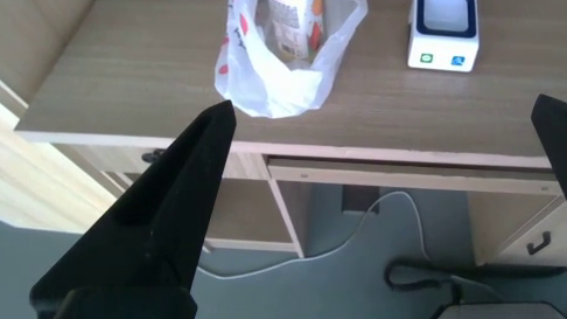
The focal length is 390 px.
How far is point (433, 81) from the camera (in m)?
0.575
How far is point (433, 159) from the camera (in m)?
0.518
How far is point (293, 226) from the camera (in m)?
0.901
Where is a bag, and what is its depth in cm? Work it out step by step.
Location: (272, 90)
Edges: (229, 7), (358, 22)
Apparent size = sqrt((358 - 229)**2 + (22 - 7)**2) = 130 px
True size ~ 16.5 cm
Distance from the camera = focal length * true size / apparent size = 390 * 16.5 / 130 = 49.5 cm
